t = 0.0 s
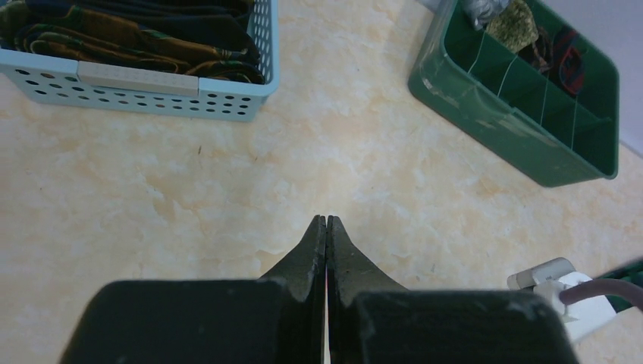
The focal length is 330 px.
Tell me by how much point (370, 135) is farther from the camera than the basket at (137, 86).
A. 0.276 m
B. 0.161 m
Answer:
B
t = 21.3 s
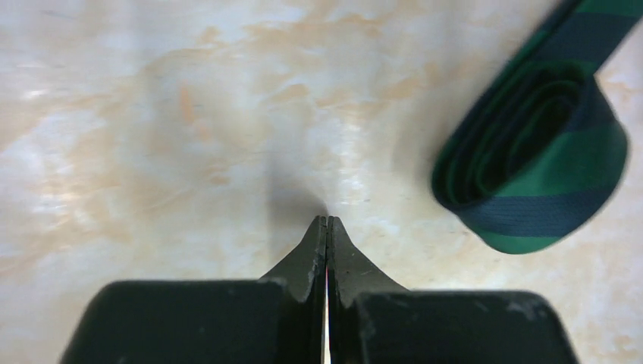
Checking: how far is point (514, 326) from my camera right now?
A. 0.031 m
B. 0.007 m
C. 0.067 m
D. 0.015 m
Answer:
A
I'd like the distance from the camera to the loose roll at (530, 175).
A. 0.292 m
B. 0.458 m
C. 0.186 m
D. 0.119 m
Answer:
D
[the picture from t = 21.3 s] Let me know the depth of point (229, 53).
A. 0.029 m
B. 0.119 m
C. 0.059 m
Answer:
B
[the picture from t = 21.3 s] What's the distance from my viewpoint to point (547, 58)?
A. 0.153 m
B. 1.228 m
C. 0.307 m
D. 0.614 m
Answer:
A
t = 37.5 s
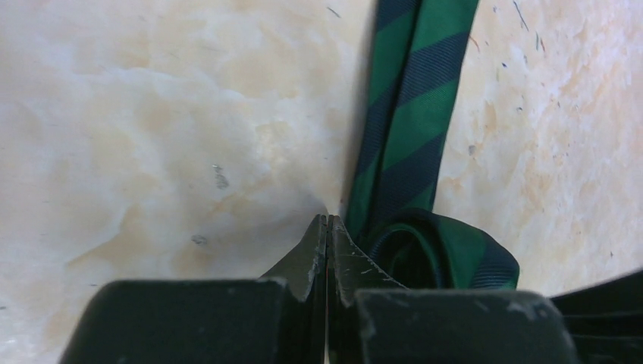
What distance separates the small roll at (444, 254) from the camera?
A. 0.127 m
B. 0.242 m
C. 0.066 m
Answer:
A
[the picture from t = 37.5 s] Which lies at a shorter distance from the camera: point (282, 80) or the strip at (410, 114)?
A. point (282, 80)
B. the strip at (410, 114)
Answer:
A
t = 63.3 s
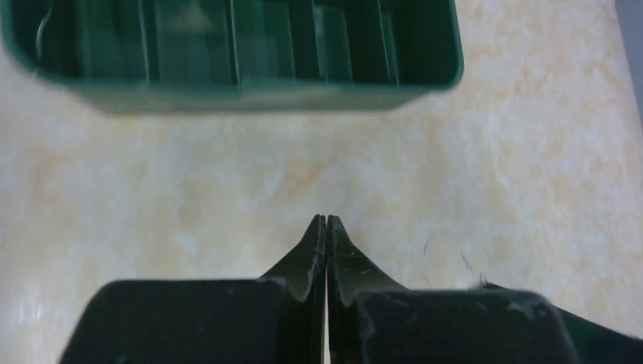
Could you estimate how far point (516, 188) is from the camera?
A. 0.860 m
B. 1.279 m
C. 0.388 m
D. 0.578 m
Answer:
C
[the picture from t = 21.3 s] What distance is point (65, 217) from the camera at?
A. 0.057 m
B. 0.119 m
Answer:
B
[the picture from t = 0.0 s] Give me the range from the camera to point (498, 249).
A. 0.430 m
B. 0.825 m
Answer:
A
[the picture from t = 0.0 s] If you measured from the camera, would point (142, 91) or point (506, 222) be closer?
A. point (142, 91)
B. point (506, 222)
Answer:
A
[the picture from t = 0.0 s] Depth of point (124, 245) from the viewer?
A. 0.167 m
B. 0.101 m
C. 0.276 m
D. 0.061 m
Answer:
C
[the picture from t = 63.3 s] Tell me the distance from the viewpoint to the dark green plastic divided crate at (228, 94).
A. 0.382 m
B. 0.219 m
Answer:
B
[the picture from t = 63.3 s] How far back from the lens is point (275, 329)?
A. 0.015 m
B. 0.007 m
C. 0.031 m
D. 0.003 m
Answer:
C
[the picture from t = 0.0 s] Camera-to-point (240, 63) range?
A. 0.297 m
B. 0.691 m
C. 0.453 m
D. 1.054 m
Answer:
A
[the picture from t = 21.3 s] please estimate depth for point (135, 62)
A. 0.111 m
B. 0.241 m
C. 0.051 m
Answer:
A
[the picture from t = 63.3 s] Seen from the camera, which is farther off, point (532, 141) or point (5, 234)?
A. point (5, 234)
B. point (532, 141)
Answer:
B
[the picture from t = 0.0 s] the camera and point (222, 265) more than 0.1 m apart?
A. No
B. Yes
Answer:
B
